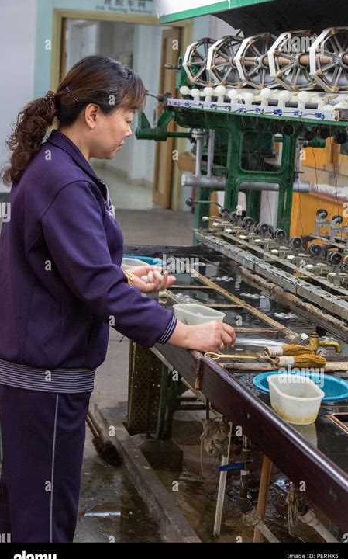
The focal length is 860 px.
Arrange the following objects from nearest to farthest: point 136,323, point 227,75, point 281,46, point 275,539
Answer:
point 136,323 → point 275,539 → point 281,46 → point 227,75

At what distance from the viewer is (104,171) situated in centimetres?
1508

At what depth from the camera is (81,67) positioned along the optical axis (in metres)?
2.10

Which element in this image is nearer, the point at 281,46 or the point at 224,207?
the point at 281,46

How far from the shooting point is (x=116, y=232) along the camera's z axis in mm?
2181

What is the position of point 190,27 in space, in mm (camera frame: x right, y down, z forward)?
(206, -3178, 10913)

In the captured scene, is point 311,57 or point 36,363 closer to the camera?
point 36,363

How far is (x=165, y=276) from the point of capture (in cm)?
270

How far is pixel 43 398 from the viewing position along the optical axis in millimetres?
2083

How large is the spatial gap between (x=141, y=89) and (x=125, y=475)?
2175 mm

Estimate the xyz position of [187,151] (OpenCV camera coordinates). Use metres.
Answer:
(0.18, -1.65, 11.12)

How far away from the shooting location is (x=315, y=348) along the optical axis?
2.43 meters

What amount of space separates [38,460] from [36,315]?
0.36 m

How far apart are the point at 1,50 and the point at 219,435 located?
8549 millimetres

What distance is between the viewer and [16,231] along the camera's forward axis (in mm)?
2051

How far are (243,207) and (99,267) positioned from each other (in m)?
6.46

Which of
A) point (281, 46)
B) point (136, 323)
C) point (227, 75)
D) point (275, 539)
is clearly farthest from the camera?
point (227, 75)

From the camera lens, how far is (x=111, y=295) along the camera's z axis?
1.98 m

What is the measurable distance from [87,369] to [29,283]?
0.26 meters

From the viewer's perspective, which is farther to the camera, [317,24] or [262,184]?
[262,184]

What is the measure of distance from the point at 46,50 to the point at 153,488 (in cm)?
789

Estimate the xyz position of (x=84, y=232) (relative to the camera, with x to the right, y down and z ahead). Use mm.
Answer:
(-205, -108, 1979)

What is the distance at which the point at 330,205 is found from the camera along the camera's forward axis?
287 inches
